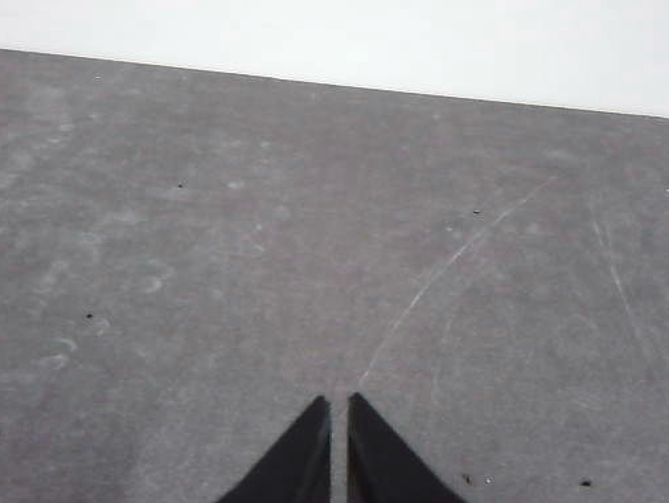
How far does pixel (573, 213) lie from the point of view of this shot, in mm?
approximately 482 mm
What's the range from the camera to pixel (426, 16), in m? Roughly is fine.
approximately 0.65 m
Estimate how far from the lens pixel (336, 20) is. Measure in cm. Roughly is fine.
approximately 66 cm
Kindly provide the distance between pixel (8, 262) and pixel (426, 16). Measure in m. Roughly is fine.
approximately 0.49 m
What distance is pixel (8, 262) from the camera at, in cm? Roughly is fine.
approximately 34 cm
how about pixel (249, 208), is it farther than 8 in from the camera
yes
